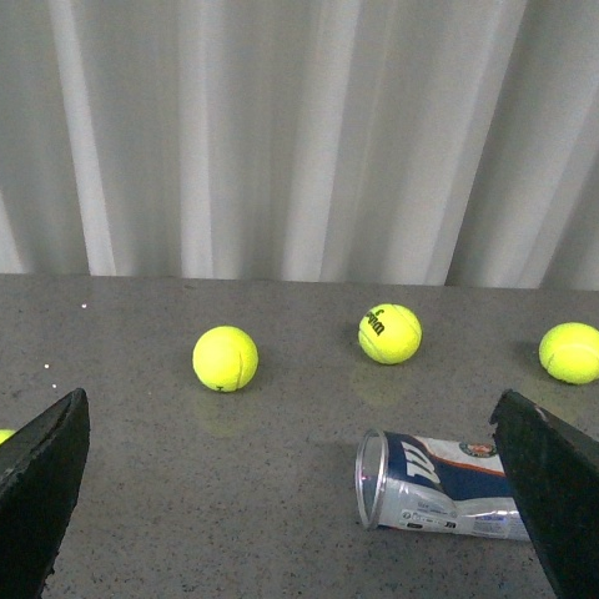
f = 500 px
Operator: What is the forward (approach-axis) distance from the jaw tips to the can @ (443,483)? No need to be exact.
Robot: about 18 cm
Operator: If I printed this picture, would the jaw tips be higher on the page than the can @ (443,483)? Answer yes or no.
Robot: yes
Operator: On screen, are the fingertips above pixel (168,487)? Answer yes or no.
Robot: yes
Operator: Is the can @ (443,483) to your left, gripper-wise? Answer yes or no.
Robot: no
